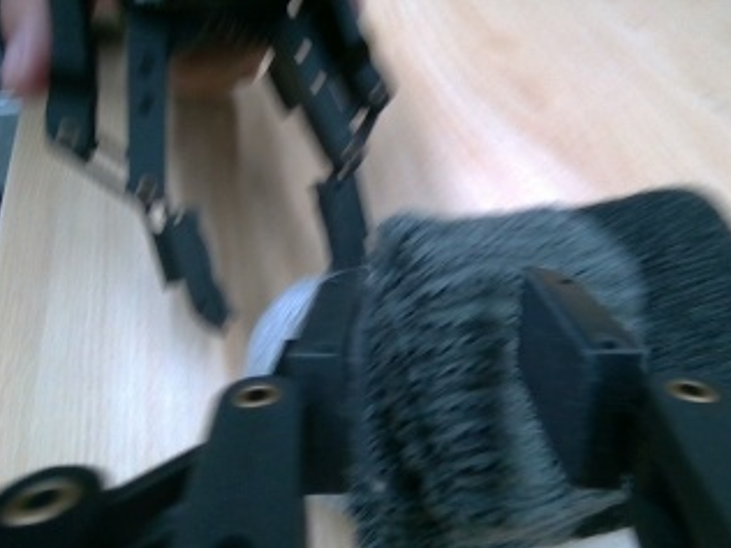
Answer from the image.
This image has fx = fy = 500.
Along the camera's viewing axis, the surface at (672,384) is 2.6 in out.
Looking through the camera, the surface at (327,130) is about 6.5 in away.
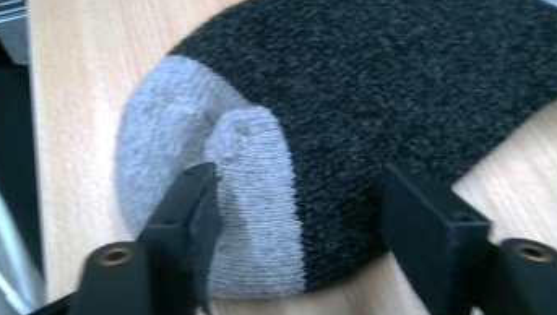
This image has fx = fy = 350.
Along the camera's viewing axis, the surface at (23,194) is 6.2 in out.
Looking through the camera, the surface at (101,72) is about 5.6 in away.
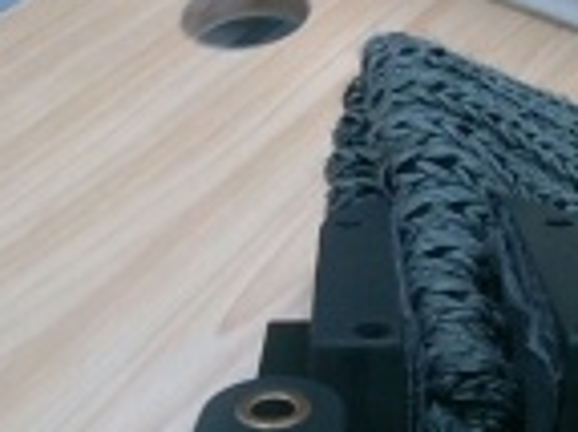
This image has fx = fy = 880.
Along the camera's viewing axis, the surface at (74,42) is 13.8 in out.
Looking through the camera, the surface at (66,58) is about 13.4 in away.
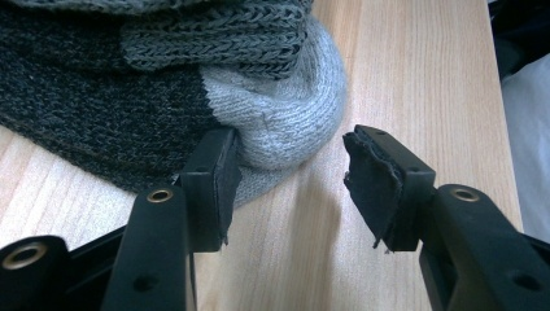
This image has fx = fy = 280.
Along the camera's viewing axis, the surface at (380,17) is 6.4 in out.
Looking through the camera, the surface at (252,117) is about 3.7 in away.
